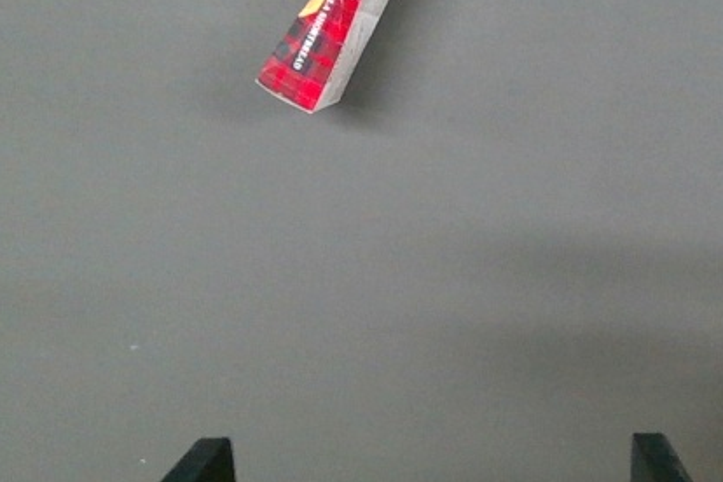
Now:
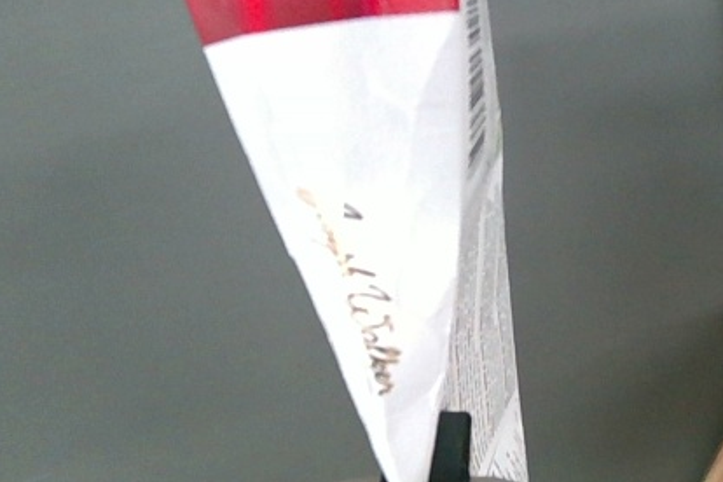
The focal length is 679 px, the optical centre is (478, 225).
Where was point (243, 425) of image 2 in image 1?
[365, 346]
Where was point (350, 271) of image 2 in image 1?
out of view
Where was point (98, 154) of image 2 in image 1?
hidden
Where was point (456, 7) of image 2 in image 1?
moved
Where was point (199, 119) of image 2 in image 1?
[445, 34]
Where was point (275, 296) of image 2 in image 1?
[448, 224]
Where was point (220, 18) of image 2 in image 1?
moved
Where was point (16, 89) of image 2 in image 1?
out of view
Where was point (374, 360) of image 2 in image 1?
moved
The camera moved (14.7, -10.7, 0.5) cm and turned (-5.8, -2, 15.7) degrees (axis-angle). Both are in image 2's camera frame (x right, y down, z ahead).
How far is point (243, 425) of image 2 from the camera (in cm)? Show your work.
Match in image 1: (365, 346)
Lens distortion: small
Without the rotation = (365, 346) rotated by (5.8, 2, -15.7) degrees = (417, 299)
Parallax in x = 417 − 243 = 174 px
Pixels from centre = 417 − 478 = -61 px
Depth = (focal length × move right − pixels from centre × move ahead) ÷ parallax = (679 × 14.7 − (-61) × 0.5) ÷ 174 = (9981.3 − (-30.5)) ÷ 174 = 10011.8 ÷ 174 = 57.5 cm
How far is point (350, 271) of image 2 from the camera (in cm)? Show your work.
Match in image 1: out of view, so can't triangulate
Depth ≈ 11.1 cm
